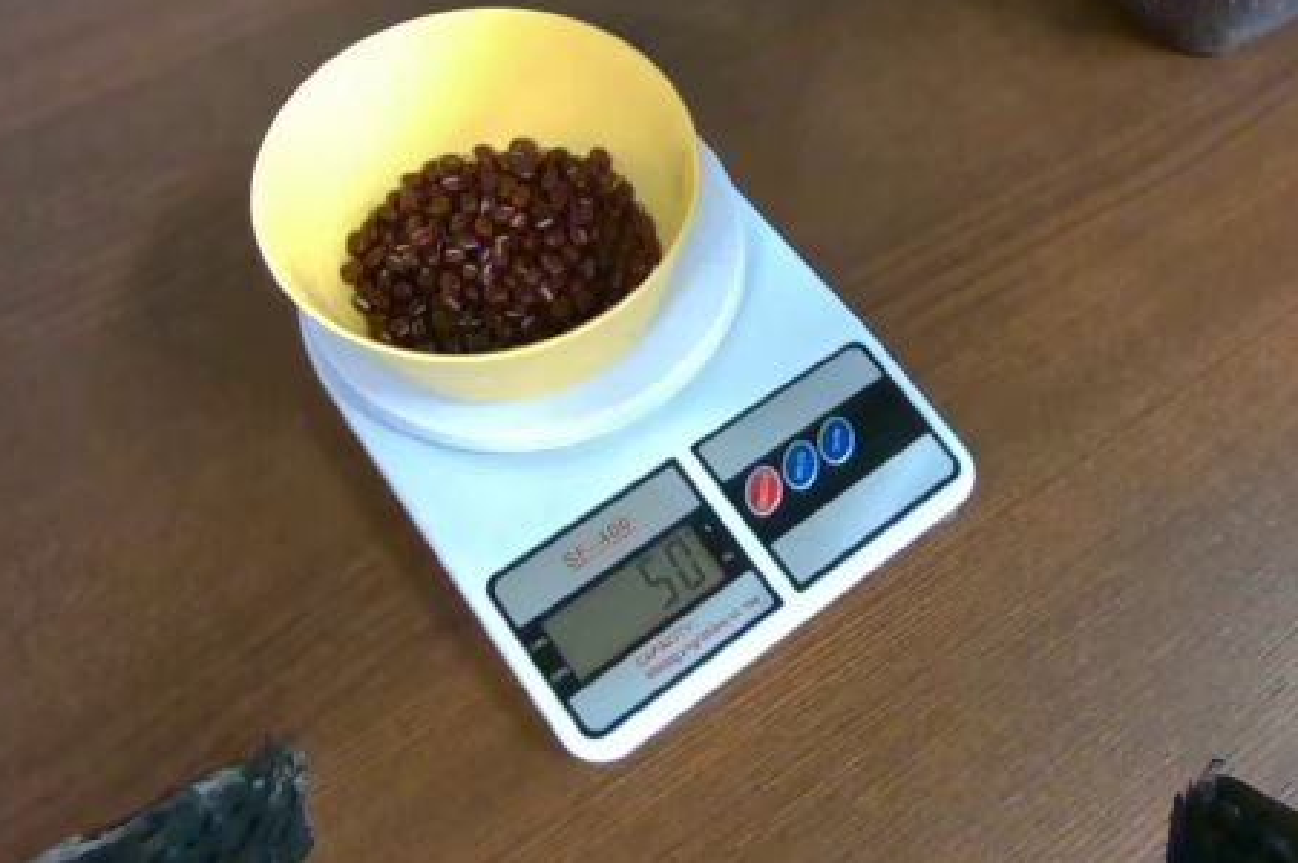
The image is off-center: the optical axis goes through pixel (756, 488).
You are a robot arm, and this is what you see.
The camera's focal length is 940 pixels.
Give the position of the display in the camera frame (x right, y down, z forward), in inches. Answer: (-0.9, 1.0, 10.9)
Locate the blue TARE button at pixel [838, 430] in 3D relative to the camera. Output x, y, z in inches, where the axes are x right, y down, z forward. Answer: (1.1, -0.7, 11.7)
